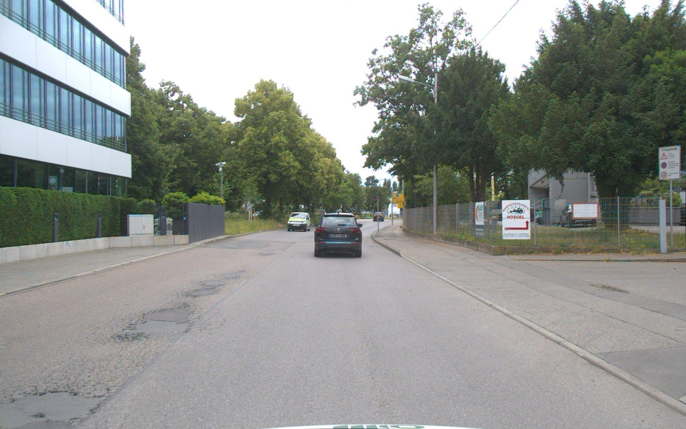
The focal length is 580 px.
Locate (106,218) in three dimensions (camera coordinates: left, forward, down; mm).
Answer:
(10590, 25250, 312)

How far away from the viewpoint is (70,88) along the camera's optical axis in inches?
1049

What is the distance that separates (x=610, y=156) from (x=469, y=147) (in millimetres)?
8821

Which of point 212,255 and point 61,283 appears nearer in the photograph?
point 61,283

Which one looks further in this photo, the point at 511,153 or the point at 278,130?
the point at 278,130

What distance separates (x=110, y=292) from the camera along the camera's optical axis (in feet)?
39.4

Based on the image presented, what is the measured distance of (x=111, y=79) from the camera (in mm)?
32513

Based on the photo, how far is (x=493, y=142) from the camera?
26856 millimetres

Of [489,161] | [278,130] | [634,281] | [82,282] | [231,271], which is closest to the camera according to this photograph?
[634,281]

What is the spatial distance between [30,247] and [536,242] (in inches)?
659

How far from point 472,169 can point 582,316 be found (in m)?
22.1

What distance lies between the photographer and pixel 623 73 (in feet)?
63.5

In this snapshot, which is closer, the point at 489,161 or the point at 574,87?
the point at 574,87

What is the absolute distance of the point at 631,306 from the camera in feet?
30.4

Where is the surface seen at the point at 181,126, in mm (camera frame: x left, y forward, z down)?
(17460, 60168, -8401)

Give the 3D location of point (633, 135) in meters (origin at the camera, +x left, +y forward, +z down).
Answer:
(-9.37, 18.97, -2.37)

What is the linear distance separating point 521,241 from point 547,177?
6.88 m

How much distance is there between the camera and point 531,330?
7.83m

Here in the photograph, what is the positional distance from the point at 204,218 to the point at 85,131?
7244 millimetres

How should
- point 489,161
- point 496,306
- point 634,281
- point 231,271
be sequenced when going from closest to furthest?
point 496,306, point 634,281, point 231,271, point 489,161

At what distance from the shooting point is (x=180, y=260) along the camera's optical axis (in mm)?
20366

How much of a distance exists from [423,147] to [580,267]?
534 inches

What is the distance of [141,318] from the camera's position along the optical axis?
8856mm
